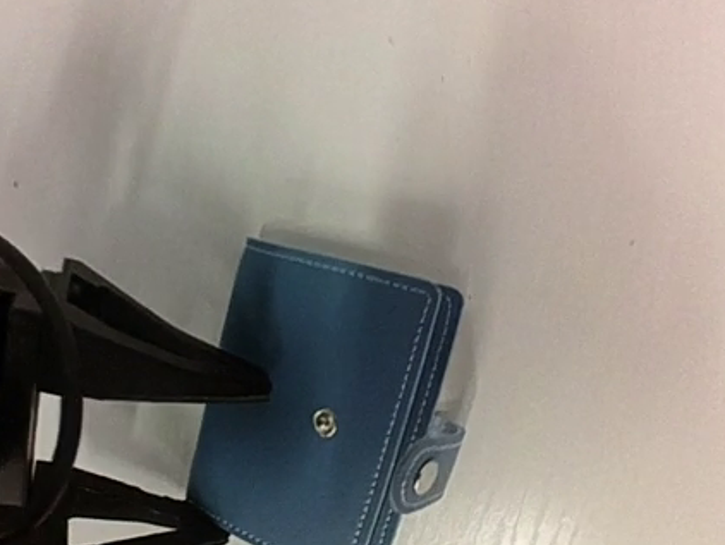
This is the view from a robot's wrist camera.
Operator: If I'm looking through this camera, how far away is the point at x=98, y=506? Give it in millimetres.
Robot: About 193 millimetres
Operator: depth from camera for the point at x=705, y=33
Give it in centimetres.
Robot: About 17.3 centimetres
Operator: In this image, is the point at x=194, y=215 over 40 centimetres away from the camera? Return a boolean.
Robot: False
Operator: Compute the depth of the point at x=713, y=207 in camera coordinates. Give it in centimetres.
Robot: About 16.9 centimetres
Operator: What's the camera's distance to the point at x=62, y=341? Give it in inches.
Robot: About 5.3 inches
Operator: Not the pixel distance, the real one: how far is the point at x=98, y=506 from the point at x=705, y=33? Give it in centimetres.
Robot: About 27.8 centimetres
